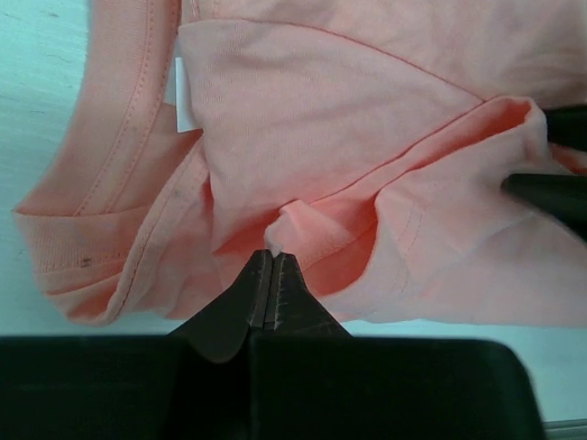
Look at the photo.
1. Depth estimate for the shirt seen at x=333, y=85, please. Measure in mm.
Roughly 174 mm from the viewpoint.
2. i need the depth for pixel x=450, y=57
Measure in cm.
19.1 cm.
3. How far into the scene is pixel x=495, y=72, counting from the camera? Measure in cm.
It's about 20.2 cm away.
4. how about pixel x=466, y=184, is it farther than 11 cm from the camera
Yep
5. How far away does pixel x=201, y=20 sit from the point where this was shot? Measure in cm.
About 14.6 cm.
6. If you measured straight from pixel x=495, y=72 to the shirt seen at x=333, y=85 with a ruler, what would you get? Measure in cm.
8.4 cm
